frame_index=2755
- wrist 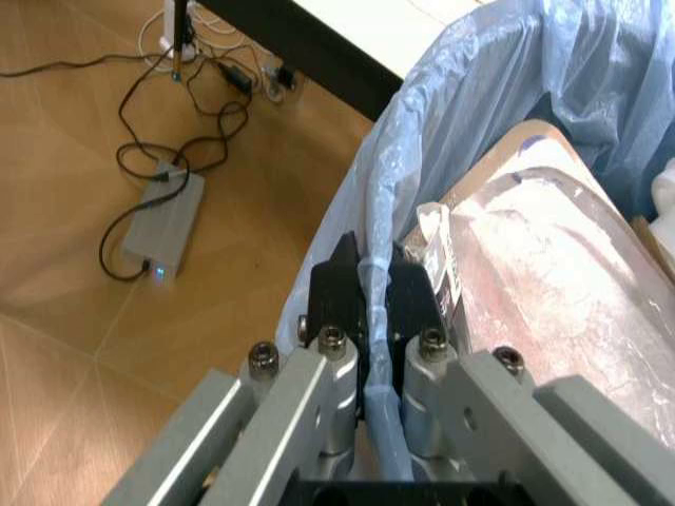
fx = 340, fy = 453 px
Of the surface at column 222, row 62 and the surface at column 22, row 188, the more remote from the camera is the surface at column 222, row 62.
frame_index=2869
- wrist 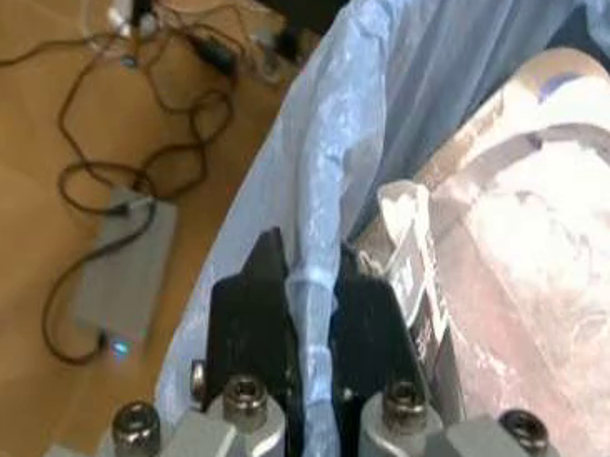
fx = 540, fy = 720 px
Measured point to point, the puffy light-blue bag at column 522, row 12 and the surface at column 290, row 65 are 1318 mm apart.
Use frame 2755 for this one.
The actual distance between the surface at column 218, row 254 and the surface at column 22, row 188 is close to 486 mm.
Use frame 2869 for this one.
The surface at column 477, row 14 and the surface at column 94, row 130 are 1140 mm apart.
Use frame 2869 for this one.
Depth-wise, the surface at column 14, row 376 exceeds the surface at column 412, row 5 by 718 mm.
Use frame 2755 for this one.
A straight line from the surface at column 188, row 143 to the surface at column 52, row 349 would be 586 mm long.
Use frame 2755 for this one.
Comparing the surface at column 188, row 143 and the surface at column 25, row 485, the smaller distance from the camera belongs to the surface at column 25, row 485.
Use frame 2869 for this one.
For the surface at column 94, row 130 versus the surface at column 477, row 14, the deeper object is the surface at column 94, row 130.
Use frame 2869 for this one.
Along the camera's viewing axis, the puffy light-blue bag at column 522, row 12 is 171 mm out.
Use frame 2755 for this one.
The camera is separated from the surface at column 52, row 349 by 741 mm.
